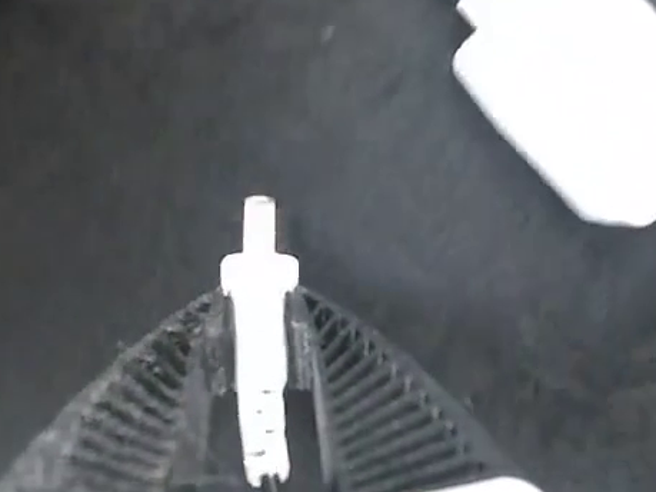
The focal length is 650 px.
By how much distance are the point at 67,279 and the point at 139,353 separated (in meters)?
0.042

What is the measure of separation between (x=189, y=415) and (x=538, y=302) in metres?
0.084

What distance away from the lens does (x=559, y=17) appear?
0.119m

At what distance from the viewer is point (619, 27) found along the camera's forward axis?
11.9 cm

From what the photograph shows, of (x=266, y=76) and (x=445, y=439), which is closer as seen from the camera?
(x=445, y=439)

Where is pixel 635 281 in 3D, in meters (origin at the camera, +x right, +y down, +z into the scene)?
(0.068, 0.008, 0.147)

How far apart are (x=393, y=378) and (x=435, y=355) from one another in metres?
0.047

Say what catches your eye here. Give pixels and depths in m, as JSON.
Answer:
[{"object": "white two-prong plug", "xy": [256, 362], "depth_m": 0.119}, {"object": "black desk", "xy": [25, 103], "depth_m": 0.130}, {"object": "white socket block", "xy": [595, 80], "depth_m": 0.119}]

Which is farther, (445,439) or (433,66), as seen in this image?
(433,66)

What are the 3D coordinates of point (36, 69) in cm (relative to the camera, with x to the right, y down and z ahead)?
(-5.9, -3.6, 12.9)

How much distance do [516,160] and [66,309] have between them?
10.1 centimetres

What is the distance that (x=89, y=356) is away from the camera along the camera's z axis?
5.46 inches

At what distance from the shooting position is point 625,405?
0.151 metres

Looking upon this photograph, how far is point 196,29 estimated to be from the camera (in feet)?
0.429

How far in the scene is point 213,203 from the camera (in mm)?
136

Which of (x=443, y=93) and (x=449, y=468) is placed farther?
(x=443, y=93)

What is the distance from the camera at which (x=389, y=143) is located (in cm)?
13.8

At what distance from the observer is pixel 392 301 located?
5.62 inches
